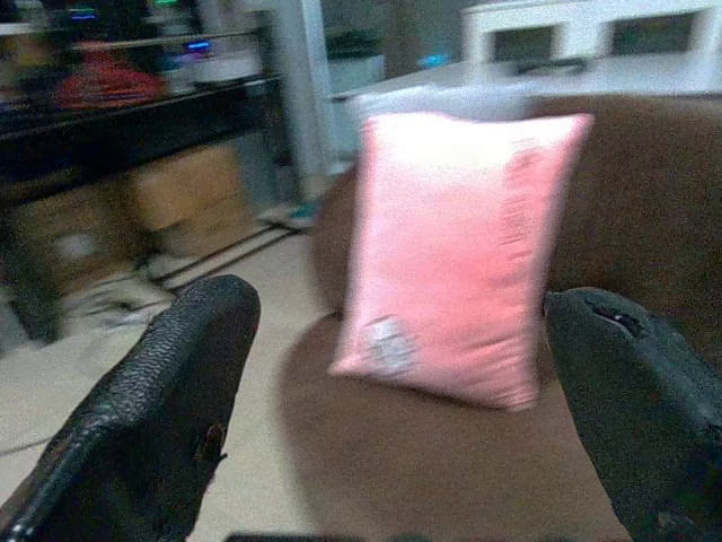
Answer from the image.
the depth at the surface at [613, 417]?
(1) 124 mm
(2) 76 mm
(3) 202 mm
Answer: (2)
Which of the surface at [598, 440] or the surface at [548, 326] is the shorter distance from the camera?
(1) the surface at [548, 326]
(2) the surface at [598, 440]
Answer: (2)
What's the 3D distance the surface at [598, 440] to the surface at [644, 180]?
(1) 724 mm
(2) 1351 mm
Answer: (1)
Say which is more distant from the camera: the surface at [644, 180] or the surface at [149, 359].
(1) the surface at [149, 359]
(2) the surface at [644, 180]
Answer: (2)
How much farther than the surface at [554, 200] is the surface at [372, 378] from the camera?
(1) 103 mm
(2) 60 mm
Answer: (1)
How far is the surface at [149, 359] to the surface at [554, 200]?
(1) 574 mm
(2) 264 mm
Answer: (1)
